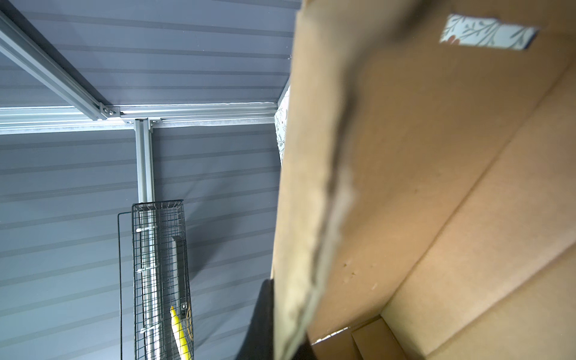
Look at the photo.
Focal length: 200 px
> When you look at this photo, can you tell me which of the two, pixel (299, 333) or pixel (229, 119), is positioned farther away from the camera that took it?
pixel (229, 119)
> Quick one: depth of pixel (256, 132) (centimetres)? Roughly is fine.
64 centimetres
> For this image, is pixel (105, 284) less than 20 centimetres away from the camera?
nope
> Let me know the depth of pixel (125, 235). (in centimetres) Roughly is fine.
50 centimetres
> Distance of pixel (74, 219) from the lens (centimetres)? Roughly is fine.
48 centimetres
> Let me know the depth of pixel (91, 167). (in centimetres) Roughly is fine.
50 centimetres
